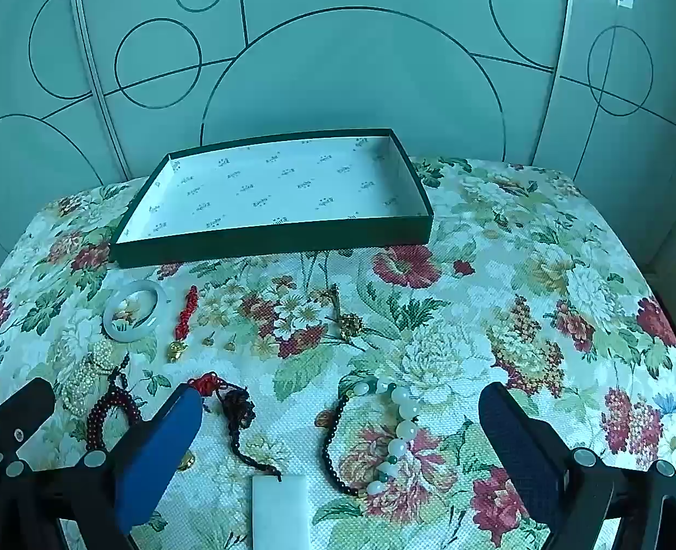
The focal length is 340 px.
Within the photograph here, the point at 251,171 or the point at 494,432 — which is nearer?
the point at 494,432

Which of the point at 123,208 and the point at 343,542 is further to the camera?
the point at 123,208

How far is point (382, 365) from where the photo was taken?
23.7 cm

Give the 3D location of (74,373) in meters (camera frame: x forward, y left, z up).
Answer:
(0.227, 0.242, -0.086)

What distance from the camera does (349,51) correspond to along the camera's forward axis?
38.7 centimetres

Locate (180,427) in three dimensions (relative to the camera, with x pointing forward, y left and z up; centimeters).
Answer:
(8.8, 4.9, -4.6)

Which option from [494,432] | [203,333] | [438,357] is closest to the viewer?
[494,432]

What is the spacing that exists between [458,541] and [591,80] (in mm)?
689

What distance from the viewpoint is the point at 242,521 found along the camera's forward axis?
0.159m

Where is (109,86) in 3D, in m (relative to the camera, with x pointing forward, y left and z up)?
(0.379, 0.364, 0.306)

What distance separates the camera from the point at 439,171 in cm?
43.0

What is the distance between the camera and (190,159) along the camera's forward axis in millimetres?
444

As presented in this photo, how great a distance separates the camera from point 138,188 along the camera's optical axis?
0.443 meters

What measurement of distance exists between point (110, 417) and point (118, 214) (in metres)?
0.305

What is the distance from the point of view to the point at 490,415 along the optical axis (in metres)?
0.093

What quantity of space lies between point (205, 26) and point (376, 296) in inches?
16.79

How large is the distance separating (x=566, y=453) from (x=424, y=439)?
151mm

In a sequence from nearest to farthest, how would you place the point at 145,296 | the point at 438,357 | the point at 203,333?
the point at 438,357
the point at 203,333
the point at 145,296

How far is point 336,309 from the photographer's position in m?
0.273

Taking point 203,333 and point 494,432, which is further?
point 203,333

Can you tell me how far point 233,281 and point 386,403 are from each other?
17.4cm

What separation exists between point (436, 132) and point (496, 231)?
223 millimetres

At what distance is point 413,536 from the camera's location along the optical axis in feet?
0.498
